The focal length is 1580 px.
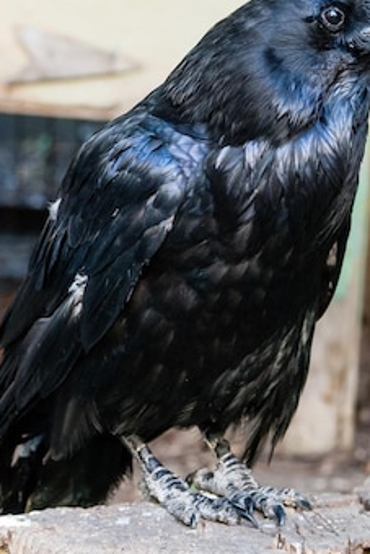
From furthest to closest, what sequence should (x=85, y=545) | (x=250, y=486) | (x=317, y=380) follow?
1. (x=317, y=380)
2. (x=250, y=486)
3. (x=85, y=545)

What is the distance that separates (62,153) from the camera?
28.9 ft

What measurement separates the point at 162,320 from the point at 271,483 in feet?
7.15

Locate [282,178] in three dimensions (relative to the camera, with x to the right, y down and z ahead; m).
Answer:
(0.19, -0.19, 3.13)

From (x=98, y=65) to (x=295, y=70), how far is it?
7.45 ft

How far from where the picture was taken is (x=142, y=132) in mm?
3323

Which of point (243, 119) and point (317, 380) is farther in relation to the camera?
point (317, 380)

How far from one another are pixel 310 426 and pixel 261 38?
2764 millimetres

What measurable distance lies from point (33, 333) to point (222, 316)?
0.49 meters

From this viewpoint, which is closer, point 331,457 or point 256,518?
point 256,518

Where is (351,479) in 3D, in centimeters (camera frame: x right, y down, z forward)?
(57, 70, 550)

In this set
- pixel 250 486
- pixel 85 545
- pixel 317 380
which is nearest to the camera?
pixel 85 545

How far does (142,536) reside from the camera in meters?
2.97

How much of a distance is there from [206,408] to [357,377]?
2553mm

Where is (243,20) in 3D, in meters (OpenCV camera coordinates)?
(0.12, -0.52, 3.20)

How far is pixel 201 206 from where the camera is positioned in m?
3.19

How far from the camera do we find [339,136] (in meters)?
3.15

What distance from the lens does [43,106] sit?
211 inches

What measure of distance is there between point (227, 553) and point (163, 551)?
0.11 m

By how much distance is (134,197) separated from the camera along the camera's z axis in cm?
327

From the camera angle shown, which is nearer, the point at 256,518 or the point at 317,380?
the point at 256,518

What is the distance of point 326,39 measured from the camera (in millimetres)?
3158

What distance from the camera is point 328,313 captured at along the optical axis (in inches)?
220
